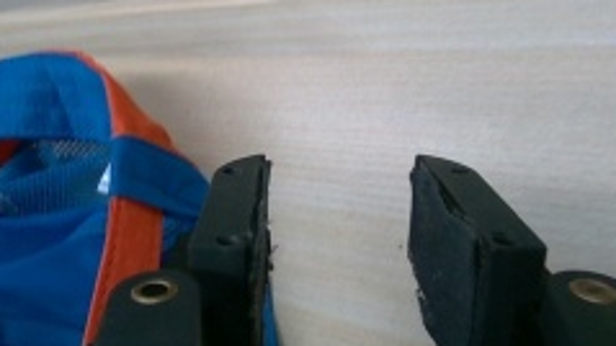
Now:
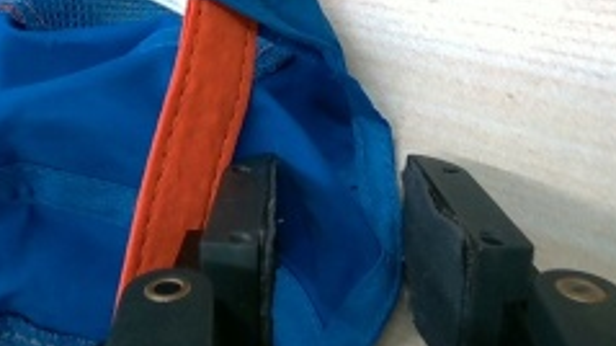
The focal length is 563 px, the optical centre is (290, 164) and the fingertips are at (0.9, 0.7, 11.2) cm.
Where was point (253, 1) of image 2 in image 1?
[158, 195]
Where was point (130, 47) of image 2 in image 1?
[73, 229]
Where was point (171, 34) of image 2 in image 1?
[101, 220]
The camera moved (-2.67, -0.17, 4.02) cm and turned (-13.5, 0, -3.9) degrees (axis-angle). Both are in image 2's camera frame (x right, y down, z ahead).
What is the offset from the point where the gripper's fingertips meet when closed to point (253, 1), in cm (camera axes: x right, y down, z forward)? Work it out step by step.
Same point in image 1: (158, 195)
Lens distortion: small
With the camera's turn undone = (158, 195) rotated by (13.5, 0, 3.9) degrees = (159, 52)
Disparity in x = 159 − 253 = -94 px
Pixels from centre = 159 − 290 = -131 px
Depth = (focal length × move right − pixels from centre × move ahead) / disparity = (563 × (-2.67) − (-131) × 4.02) / (-94) = (-1503.21 − (-526.62)) / (-94) = -976.59 / (-94) = 10.4 cm
Right of the camera = (x − centre x) × depth / focal length = (253 − 290) × 10.4 / 563 = -0.7 cm
Down from the camera = (y − centre y) × depth / focal length = (1 − 164) × 10.4 / 563 = -3.0 cm
From the fingertips = (right, down, depth) − fingertips = (-0.7, -3.0, 10.4) − (0.9, 0.7, 11.2) = (-1.6, -3.7, -0.8) cm
Between the fingers? no
